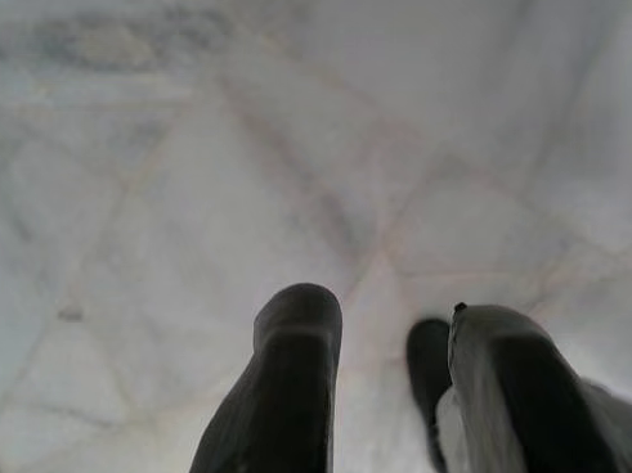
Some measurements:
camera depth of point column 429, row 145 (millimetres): 619
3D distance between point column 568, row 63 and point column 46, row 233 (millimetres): 668
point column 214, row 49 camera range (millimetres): 653
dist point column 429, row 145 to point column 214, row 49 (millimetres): 287
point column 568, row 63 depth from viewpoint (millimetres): 606
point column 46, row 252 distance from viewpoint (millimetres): 668
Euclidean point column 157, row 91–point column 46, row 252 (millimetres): 244
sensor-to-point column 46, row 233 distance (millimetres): 669
